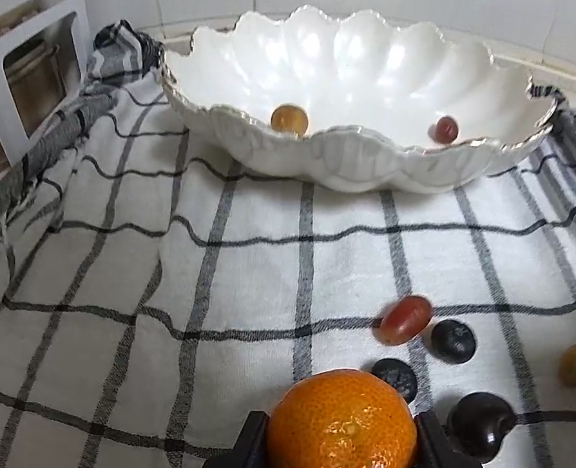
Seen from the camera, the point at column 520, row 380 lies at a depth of 15.4 cm.
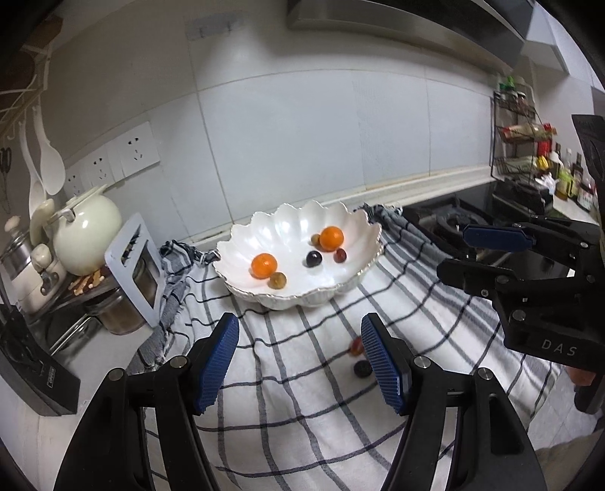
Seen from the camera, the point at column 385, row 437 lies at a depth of 17.3 cm.
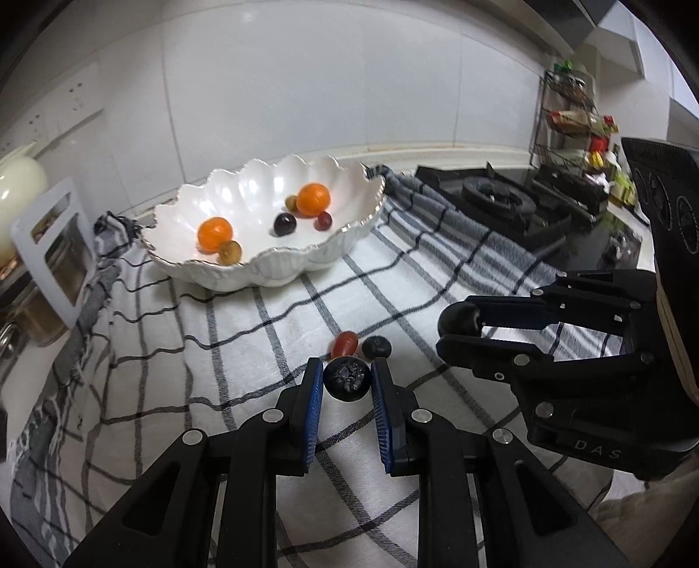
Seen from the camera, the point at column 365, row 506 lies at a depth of 12.4 cm.
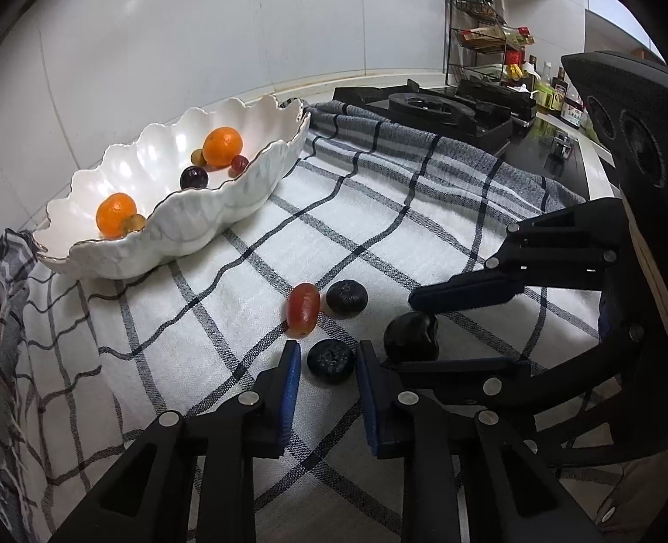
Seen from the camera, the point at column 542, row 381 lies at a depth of 6.3 cm.
